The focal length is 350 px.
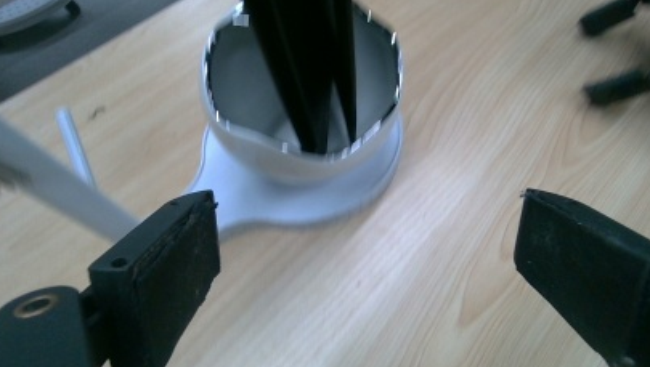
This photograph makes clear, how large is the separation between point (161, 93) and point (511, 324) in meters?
0.362

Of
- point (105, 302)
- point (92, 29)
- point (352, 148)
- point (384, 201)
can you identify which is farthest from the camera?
point (92, 29)

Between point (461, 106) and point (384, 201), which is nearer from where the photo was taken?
point (384, 201)

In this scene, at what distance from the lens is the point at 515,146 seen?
11.05 inches

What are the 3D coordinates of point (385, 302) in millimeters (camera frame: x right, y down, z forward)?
(40, 78, 227)

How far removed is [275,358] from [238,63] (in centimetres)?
19.2

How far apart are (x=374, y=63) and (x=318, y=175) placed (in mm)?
98

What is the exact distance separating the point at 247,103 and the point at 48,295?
0.211 m

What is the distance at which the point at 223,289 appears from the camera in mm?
243

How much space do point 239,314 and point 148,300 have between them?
0.600ft

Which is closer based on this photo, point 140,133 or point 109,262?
point 109,262

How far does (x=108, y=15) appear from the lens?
4.794ft

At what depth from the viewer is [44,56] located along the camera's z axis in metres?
1.357

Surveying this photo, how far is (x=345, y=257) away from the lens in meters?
0.246

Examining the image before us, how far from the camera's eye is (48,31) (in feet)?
4.723

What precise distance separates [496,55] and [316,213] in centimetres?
24.3

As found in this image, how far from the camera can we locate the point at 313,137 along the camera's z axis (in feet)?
0.630

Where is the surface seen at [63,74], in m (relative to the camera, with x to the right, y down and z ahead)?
(-0.288, -0.120, 0.386)

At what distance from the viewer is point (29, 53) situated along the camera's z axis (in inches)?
54.03

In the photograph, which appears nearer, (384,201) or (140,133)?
(384,201)

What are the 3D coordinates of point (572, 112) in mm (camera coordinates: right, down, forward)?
(211, -60, 293)

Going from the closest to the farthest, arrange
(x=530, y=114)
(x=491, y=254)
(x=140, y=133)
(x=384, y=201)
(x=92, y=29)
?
(x=491, y=254)
(x=384, y=201)
(x=530, y=114)
(x=140, y=133)
(x=92, y=29)

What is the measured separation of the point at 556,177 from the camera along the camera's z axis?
0.862ft
